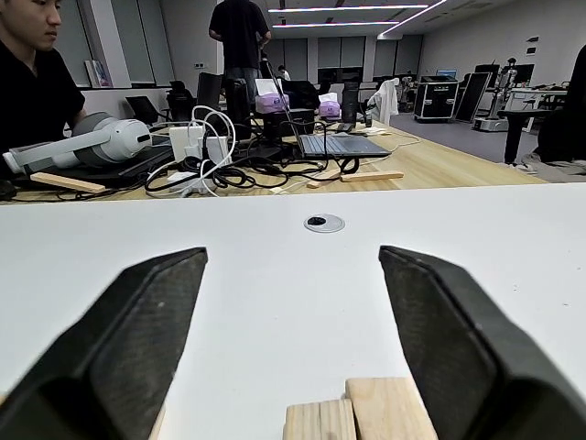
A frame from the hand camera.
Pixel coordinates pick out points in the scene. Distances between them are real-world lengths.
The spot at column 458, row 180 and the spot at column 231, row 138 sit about 49 centimeters from each other.
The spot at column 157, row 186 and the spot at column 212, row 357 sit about 46 centimeters from each other.
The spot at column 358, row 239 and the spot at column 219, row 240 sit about 18 centimeters from each other.
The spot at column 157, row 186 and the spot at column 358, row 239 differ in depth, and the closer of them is the spot at column 358, row 239.
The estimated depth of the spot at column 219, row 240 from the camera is 36 centimeters.
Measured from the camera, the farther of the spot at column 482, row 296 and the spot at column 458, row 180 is the spot at column 458, row 180.
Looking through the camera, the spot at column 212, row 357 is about 20 centimeters away.
